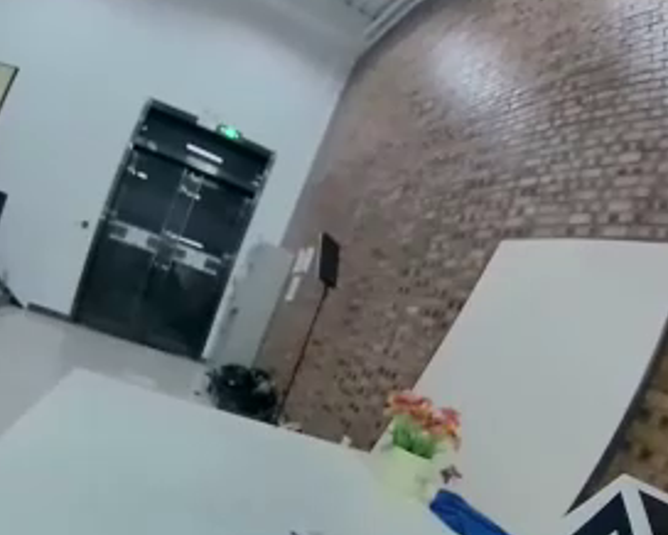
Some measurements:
Which of the surface at (264, 52) and the table at (116, 494) is the camera farther from?
My answer is the surface at (264, 52).
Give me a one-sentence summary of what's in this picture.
A tilted view of a room with white surfaces in the foreground, a small pot of flowers, a brick wall and dark glass double doors with a lit green sign above them.
If I drew a straight line from the surface at (534, 349) to the table at (116, 494), how long would it be (m)?
1.4 m
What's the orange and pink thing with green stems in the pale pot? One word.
Flowers
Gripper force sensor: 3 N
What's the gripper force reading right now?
The gripper force sensor reads 3 N.
